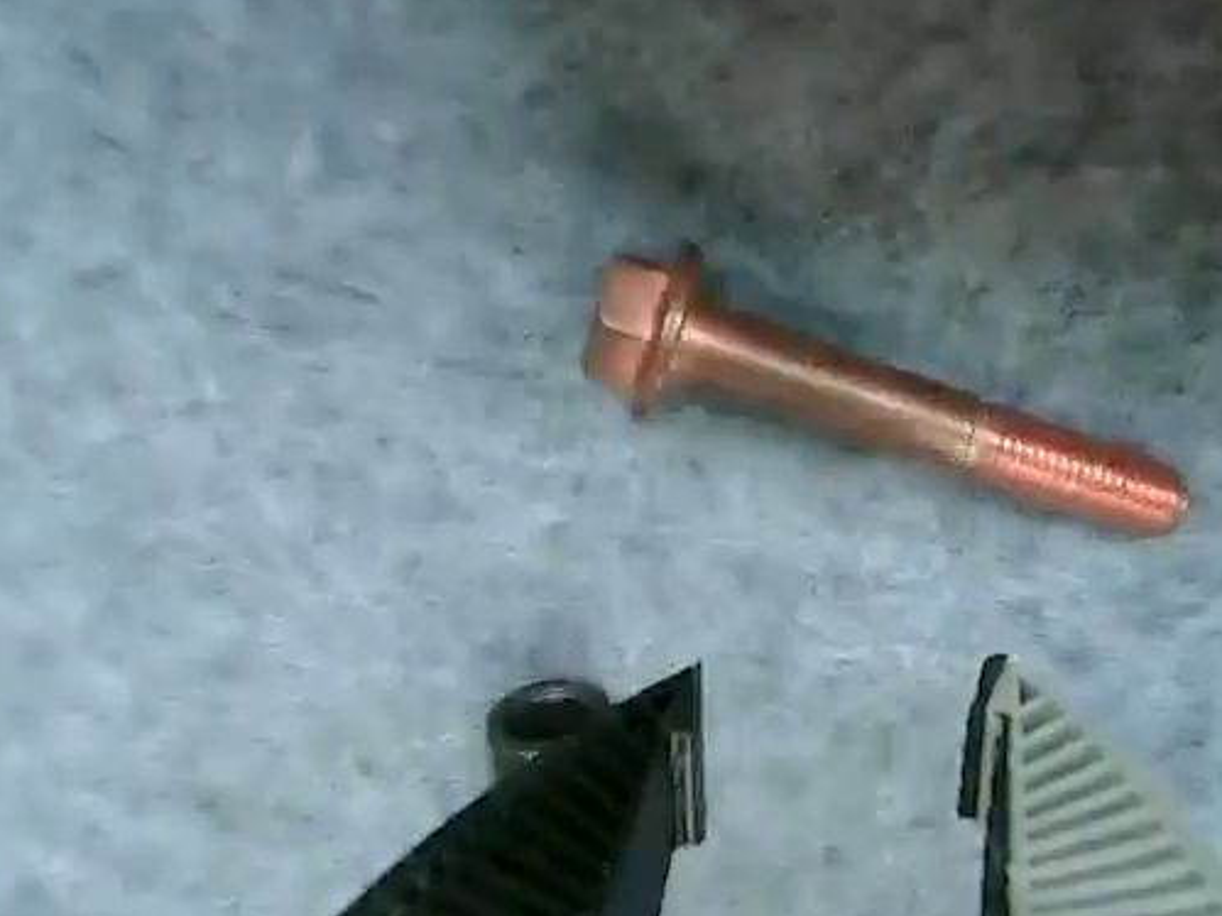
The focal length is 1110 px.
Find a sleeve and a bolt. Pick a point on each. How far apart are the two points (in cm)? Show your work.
Sleeve: at (544, 718), depth ≈ 15.0 cm
Bolt: at (885, 405), depth ≈ 12.4 cm
Difference in the image plane ≈ 5.8 cm
Depth difference = 15.0 - 12.4 = 2.6 cm
Straight-line distance = √(difference in the image plane² + depth difference²) = √(5.8² + 2.6²) = 6.4 cm
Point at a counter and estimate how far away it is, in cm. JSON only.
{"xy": [273, 390], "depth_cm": 12.7}
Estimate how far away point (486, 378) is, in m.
0.125
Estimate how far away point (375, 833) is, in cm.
16.1
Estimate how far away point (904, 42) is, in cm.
10.6
